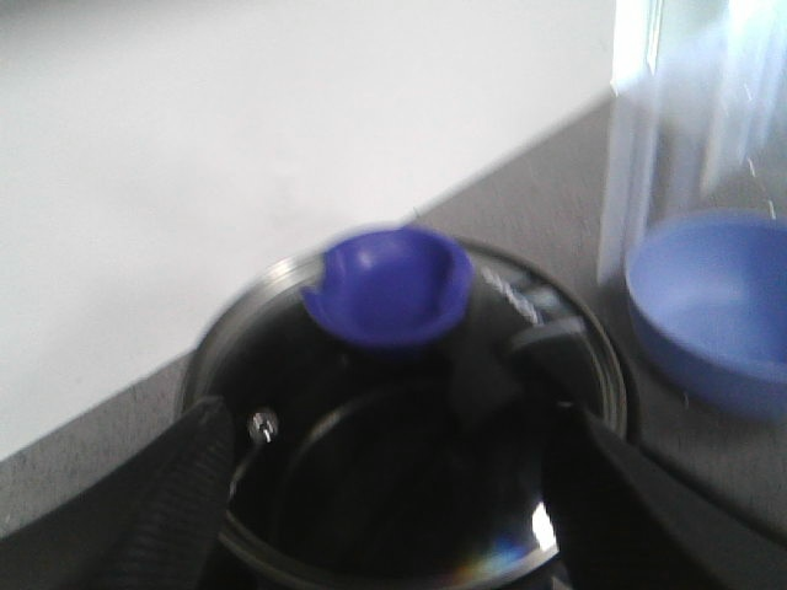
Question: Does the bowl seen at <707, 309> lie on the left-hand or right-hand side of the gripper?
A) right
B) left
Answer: A

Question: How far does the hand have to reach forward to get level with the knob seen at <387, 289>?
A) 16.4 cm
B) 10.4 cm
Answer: B

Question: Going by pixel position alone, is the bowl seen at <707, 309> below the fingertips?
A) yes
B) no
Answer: B

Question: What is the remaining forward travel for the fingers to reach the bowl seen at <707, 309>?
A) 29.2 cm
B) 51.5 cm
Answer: A

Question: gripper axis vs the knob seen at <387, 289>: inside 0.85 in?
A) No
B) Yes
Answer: B

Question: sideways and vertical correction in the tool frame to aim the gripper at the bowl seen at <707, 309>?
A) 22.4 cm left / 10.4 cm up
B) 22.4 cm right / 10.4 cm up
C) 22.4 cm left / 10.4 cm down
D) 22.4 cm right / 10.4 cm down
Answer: D

